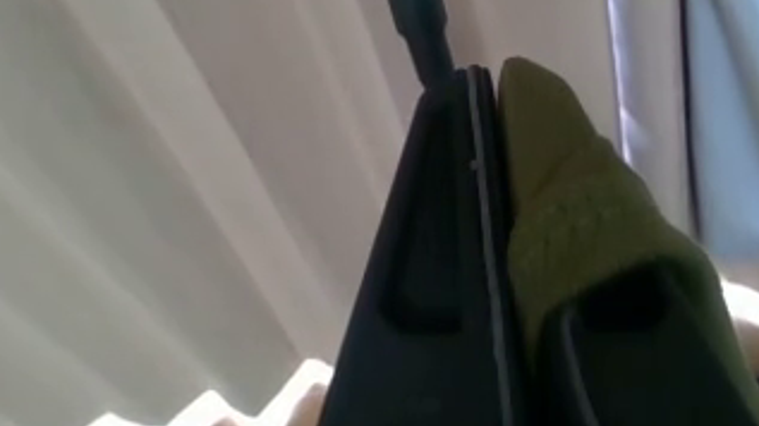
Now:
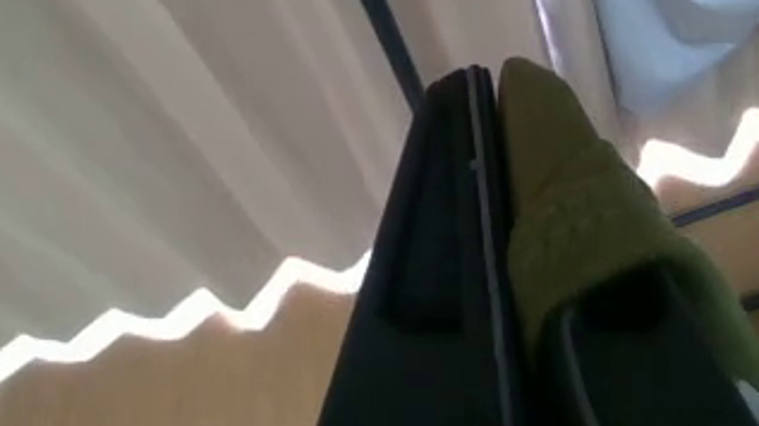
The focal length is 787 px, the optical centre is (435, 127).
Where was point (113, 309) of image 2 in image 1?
[109, 414]
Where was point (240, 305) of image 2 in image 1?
[253, 411]
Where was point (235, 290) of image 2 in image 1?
[249, 396]
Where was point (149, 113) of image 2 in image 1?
[180, 217]
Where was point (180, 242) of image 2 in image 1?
[194, 342]
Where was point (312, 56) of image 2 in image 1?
[367, 172]
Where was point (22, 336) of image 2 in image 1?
out of view
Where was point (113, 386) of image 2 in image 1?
out of view
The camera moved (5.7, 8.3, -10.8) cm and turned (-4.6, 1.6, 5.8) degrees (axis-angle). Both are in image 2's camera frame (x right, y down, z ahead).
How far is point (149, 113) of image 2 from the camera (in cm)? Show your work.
In image 1: (180, 217)
Lens distortion: small
With the camera's turn undone = (180, 217) rotated by (4.6, -1.6, -5.8) degrees = (165, 180)
Shift in y = 180 - 113 = 67 px
Pixels from centre = 180 - 127 = 53 px
Depth = (focal length * move down - pixels from centre * move ahead) / shift = (787 * 8.3 - 53 * (-10.8)) / 67 = (6532.1 - (-572.4)) / 67 = 7104.5 / 67 = 106.0 cm
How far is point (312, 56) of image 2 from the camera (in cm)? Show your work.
In image 1: (367, 172)
Lens distortion: small
With the camera's turn undone = (367, 172) rotated by (4.6, -1.6, -5.8) degrees = (347, 117)
Shift in y = 117 - 56 = 61 px
Pixels from centre = 117 - 127 = -10 px
Depth = (focal length * move down - pixels from centre * move ahead) / shift = (787 * 8.3 - (-10) * (-10.8)) / 61 = (6532.1 - 108) / 61 = 6424.1 / 61 = 105.3 cm
